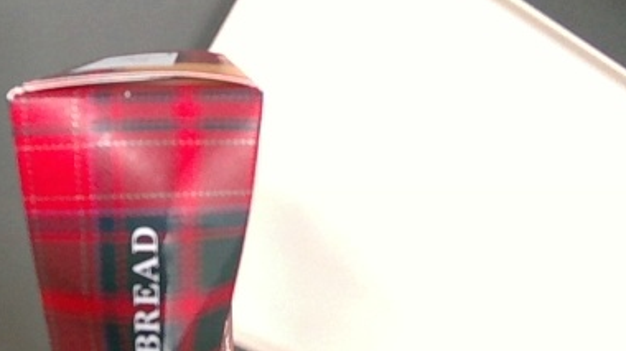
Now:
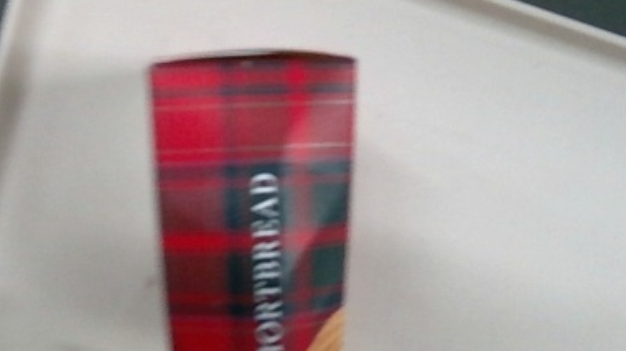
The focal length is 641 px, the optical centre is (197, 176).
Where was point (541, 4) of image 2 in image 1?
[556, 25]
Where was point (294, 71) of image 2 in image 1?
moved
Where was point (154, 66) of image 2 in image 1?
moved
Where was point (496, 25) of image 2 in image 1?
[527, 32]
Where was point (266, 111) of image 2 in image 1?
moved
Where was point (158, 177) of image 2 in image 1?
moved
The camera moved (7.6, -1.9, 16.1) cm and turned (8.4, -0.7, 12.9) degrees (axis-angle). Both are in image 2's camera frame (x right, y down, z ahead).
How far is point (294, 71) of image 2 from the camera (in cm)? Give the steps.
Match in image 1: it moved, so can't triangulate
Estimated depth ≈ 12.2 cm
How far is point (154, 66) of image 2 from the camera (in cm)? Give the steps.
Match in image 1: it moved, so can't triangulate
Estimated depth ≈ 12.9 cm
